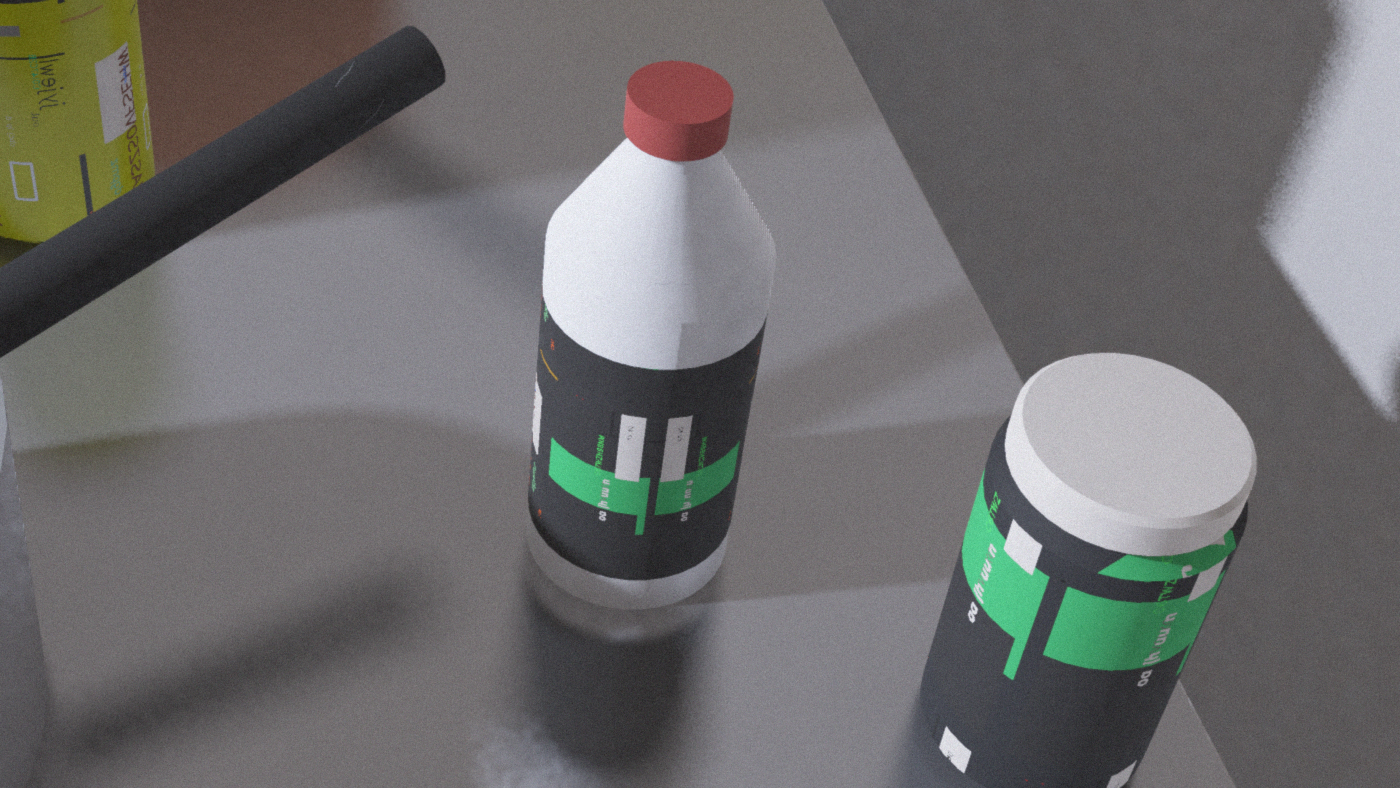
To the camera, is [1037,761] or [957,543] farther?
[957,543]

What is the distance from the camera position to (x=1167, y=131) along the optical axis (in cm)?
113.6

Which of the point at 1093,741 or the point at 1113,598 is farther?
the point at 1093,741

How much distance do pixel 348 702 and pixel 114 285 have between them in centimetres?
14.7

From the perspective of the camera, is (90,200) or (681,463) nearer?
(681,463)

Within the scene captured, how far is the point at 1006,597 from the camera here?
1.832ft

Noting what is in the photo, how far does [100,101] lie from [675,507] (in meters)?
0.27

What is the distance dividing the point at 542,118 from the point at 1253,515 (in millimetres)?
484

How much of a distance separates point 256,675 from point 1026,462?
0.25 m

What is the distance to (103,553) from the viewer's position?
0.65m

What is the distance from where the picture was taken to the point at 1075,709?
57.2cm

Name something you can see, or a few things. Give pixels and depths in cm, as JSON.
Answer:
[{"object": "bottle", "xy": [648, 352], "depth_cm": 57.1}]

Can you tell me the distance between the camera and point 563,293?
57.4 cm

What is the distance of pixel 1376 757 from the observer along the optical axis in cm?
99.4

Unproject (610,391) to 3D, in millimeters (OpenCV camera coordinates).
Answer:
(-27, -1, 584)

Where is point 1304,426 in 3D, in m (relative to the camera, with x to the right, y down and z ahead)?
(0.317, 0.017, 1.028)

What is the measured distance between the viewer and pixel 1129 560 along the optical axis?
0.53m

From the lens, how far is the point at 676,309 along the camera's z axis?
22.13 inches
